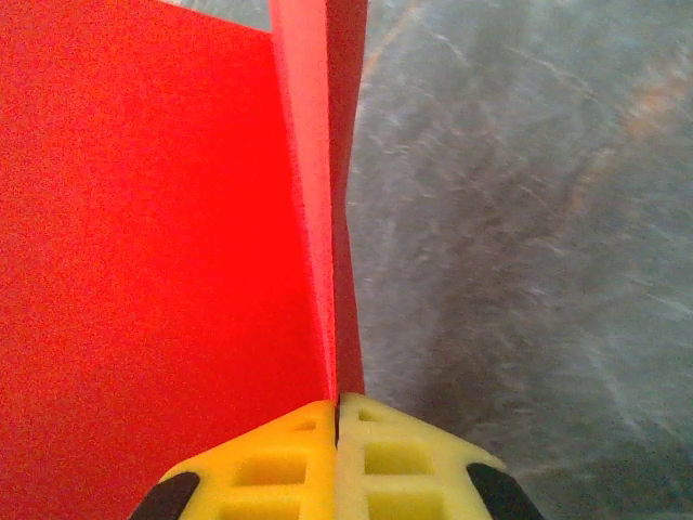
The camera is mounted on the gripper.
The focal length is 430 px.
<question>I want to know how far the surface at (425,342) is from the camera. A rough figure will do. Say it as you would aloud.</question>
<answer>One hundred thirty-three millimetres</answer>
<question>What's the z-distance of the surface at (452,296) from the camera? A rough figure will do. Say it as you would aloud.</question>
<answer>One hundred twenty-nine millimetres</answer>
<question>Let me know the depth of the surface at (619,168). A rough figure will do. Say it as you would aloud.</question>
<answer>One hundred one millimetres</answer>
<question>Which is closer to the camera if you compare the surface at (386,223) and the surface at (549,364)?</question>
<answer>The surface at (549,364)</answer>
<question>How far does the surface at (468,349) lie from the point of view of this shot? A rough figure will do. Say it as you would aloud.</question>
<answer>One hundred twenty-two millimetres</answer>
<question>depth of the surface at (681,283)
A rough figure will do. Say it as you would aloud.</question>
<answer>Eighty-nine millimetres</answer>
